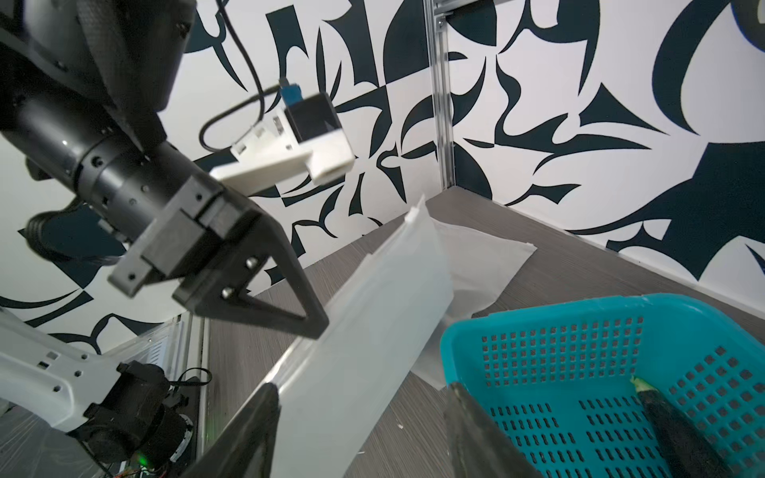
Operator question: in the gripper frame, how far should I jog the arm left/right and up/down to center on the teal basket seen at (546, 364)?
Right by 8.2 inches, then down by 6.9 inches.
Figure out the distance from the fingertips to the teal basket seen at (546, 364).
12.5 inches.
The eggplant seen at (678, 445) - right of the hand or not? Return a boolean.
True
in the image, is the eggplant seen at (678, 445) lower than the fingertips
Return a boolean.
True.
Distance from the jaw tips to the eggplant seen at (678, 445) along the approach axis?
3.2 inches.
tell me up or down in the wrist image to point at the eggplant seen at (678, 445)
Down.
